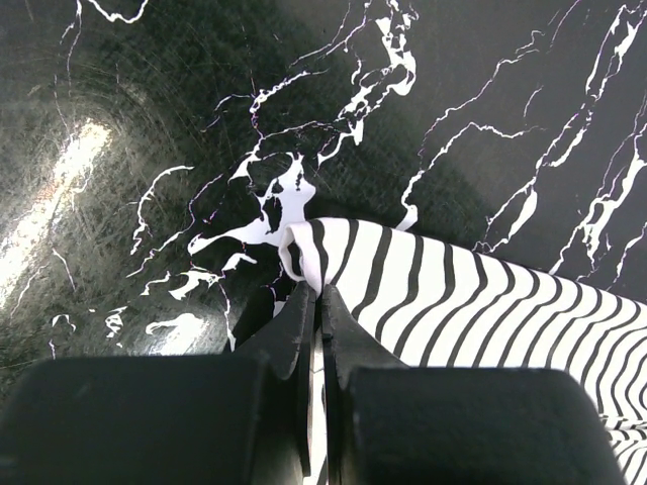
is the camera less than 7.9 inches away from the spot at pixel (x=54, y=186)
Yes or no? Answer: yes
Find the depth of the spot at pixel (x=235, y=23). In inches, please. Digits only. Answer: 5.5
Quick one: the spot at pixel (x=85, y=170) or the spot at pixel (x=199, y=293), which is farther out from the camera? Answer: spot at pixel (x=199, y=293)
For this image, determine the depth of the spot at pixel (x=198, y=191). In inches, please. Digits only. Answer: 5.9
